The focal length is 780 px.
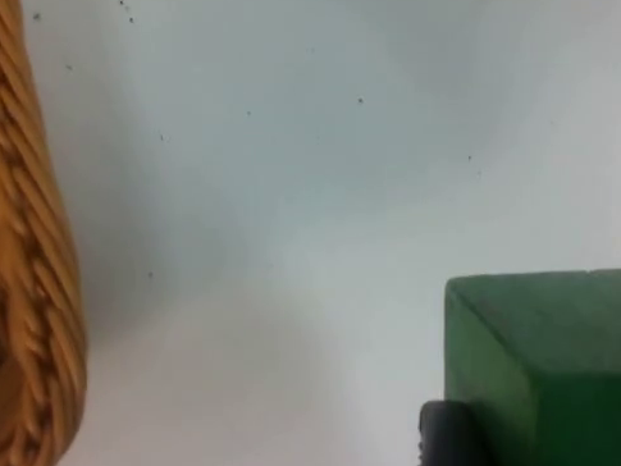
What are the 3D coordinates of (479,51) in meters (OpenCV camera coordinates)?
(0.065, -0.070, 0.302)

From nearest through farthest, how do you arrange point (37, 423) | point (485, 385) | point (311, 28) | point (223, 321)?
point (485, 385) → point (37, 423) → point (223, 321) → point (311, 28)

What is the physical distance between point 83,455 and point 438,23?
0.201 m

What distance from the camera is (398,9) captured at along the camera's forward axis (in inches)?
11.80

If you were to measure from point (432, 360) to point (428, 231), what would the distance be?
0.047 metres

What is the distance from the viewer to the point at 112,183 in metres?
0.275

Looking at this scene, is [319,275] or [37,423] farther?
[319,275]

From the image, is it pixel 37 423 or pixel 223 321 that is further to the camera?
pixel 223 321

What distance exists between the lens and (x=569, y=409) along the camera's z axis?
83 millimetres

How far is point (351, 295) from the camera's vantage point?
28.0 centimetres

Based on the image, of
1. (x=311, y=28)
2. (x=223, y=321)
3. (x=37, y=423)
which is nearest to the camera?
(x=37, y=423)

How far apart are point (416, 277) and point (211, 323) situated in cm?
7.5

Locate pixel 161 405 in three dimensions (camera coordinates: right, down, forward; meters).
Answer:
(-0.050, 0.058, 0.266)

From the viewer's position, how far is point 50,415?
0.199 m

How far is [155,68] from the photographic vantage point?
28.3 centimetres

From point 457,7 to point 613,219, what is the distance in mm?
101

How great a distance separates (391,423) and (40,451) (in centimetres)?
12.4

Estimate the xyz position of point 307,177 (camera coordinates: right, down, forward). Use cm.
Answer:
(-0.1, -2.0, 28.5)

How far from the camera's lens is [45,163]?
209 millimetres

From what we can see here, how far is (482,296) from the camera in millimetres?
120

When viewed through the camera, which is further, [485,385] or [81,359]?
[81,359]

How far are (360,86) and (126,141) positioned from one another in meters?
0.087

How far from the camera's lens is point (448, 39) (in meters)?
0.301
